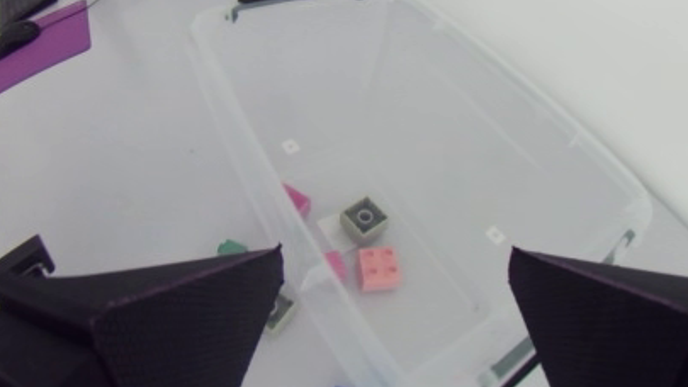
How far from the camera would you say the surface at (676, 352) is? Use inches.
I'd estimate 1.4 inches.

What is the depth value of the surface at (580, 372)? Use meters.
Maybe 0.062 meters.

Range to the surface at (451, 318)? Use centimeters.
I'd estimate 31.0 centimeters.

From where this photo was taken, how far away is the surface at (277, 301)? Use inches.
11.3 inches or so.

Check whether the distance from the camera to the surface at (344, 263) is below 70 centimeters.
yes

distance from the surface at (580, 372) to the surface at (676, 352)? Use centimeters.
Looks like 3.0 centimeters.

